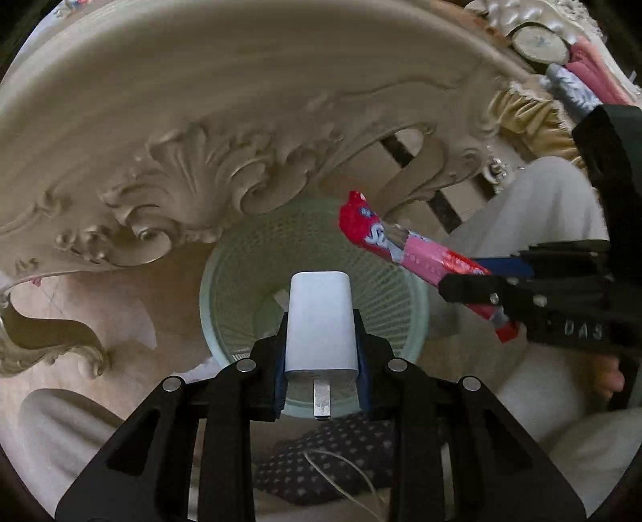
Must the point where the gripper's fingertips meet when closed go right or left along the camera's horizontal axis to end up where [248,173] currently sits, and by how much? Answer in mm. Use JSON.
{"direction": "left", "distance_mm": 52}

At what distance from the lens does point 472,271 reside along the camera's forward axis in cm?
12.9

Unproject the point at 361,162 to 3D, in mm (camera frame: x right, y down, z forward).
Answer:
(119, -282, 668)

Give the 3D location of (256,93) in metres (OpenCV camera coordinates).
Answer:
(-0.036, -0.092, 0.111)

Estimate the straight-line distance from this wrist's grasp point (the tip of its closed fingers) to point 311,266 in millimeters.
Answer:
290

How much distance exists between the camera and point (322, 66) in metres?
0.115

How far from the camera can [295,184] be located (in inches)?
8.46

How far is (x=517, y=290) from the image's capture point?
82 millimetres

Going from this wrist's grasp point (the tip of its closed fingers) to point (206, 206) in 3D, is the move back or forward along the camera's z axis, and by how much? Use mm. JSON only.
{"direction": "forward", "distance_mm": 33}

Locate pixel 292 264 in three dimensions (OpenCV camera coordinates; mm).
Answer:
(-46, 6, 400)

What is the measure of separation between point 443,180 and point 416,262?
11.02 inches

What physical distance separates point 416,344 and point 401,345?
0.022 metres

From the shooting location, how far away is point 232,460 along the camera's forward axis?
40mm

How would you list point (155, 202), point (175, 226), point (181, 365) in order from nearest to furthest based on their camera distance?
point (155, 202)
point (175, 226)
point (181, 365)

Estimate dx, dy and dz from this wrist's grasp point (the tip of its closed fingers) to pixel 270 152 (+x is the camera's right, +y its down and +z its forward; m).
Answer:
(-0.036, -0.112, 0.033)

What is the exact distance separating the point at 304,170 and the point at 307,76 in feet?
0.303

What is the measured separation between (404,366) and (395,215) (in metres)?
0.464

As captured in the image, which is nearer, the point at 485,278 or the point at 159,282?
the point at 485,278

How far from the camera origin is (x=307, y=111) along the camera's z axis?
148mm

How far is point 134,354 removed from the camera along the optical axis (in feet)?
1.199

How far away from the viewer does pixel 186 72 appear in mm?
74

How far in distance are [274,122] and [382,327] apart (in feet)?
0.952

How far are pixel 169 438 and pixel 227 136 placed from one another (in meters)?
0.148

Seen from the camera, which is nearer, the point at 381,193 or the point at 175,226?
the point at 175,226

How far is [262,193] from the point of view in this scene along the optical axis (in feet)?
0.646

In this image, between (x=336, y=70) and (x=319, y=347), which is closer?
(x=319, y=347)

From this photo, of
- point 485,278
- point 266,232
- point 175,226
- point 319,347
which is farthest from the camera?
point 266,232
